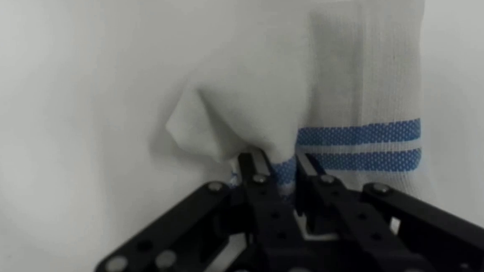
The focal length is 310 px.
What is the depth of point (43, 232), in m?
0.18
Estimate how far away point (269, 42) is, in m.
0.15
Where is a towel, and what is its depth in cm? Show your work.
Pixel: (309, 85)
Edges: (174, 109), (421, 95)
Span in pixels = √((421 - 174)² + (109 - 95)²) = 247 px
Physical span ≈ 12.0 cm
Depth = focal length × physical span / span in pixels = 310 × 12.0 / 247 = 15.1 cm
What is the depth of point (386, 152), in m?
0.15
